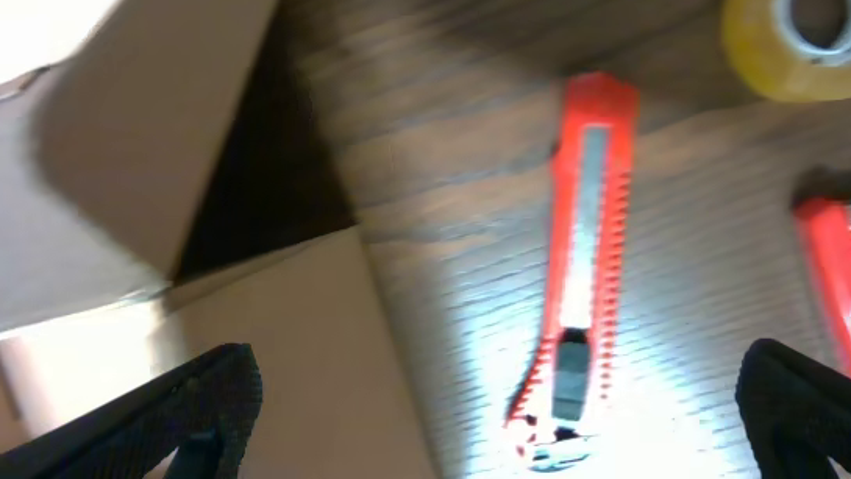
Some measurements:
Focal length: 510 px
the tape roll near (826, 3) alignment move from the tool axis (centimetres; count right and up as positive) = (+10.9, +6.0)
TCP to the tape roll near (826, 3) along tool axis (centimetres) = 10.6
